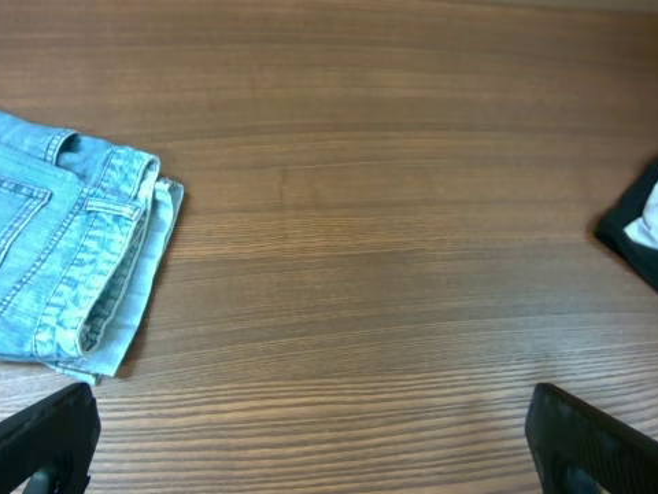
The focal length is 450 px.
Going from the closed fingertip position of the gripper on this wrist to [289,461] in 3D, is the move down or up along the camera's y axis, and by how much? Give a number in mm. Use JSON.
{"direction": "down", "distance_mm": 146}

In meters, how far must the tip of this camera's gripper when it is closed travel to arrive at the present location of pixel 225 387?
0.314

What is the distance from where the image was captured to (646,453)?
66mm

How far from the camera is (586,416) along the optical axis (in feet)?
0.255

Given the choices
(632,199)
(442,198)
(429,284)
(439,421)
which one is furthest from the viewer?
(632,199)

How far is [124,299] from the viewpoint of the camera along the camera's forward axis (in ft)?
1.246

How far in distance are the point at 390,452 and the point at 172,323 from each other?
224mm

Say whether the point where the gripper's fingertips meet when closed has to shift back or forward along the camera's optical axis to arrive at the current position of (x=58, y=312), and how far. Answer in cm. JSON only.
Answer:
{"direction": "forward", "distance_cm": 23.6}

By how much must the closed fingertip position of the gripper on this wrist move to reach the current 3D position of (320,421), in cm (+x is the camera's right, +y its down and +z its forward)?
(-0.4, 11.8, 29.2)

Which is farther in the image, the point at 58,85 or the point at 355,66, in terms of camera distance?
the point at 355,66

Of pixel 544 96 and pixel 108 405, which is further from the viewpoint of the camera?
pixel 544 96

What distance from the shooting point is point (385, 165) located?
19.96 inches

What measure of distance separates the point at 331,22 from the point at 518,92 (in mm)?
264

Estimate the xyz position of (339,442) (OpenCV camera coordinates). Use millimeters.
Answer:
(9, 169, 383)

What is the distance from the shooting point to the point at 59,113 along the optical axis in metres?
0.459

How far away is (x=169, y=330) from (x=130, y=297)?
0.044 m

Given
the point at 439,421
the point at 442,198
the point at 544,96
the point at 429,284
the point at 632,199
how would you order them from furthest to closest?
the point at 544,96
the point at 632,199
the point at 442,198
the point at 429,284
the point at 439,421

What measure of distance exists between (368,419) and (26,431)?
35.6 cm

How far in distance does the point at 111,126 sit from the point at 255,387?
310mm

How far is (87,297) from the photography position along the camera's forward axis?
0.339 meters

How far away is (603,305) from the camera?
0.485 meters

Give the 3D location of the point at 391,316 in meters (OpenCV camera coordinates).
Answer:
(0.060, 0.068, 0.437)

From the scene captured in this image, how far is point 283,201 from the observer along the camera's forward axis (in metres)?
0.465

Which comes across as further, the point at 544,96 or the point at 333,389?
the point at 544,96

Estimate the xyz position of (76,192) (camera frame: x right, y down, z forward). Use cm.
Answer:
(-22.7, -4.9, 39.1)

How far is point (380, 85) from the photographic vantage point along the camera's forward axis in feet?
1.813

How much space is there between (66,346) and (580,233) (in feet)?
1.737
